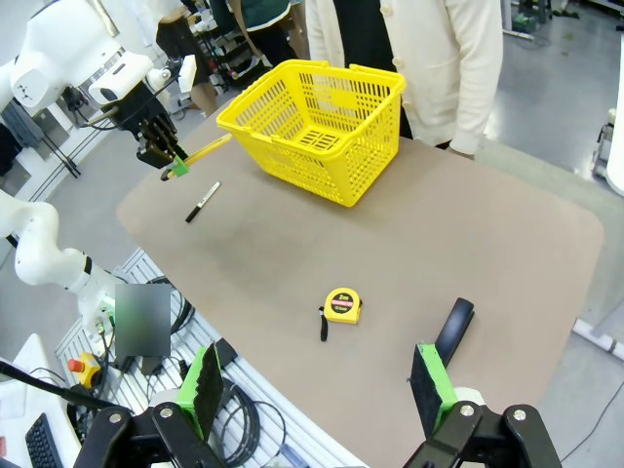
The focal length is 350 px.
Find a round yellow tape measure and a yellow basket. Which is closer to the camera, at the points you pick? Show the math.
Round yellow tape measure: at (343, 302), depth: about 58.3 cm
Yellow basket: at (317, 124), depth: about 89.2 cm
Compare the depths: 58.3 < 89.2
Closer to the camera: round yellow tape measure
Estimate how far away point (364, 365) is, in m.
0.535
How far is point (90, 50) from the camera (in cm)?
33.6
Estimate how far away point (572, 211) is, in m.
0.551
